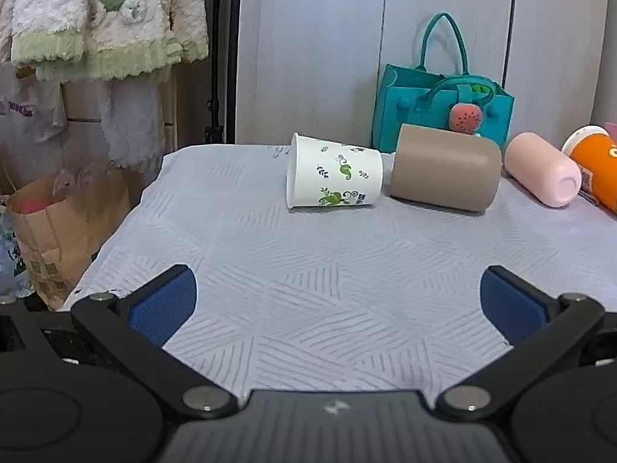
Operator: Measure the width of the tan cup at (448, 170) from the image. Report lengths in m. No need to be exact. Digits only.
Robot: 0.07
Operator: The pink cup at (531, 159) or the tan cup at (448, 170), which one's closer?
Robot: tan cup
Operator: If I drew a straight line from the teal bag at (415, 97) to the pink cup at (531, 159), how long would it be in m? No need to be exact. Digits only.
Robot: 0.44
